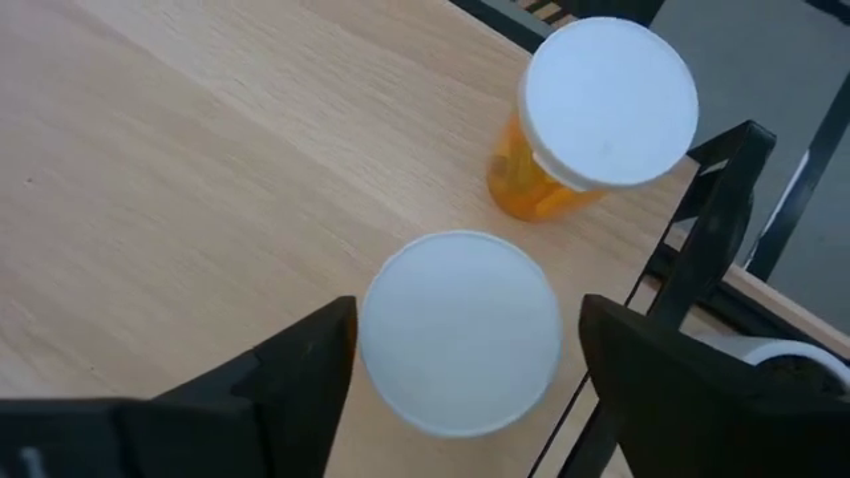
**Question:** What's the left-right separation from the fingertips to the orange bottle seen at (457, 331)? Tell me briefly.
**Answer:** Should be 4 mm to the left.

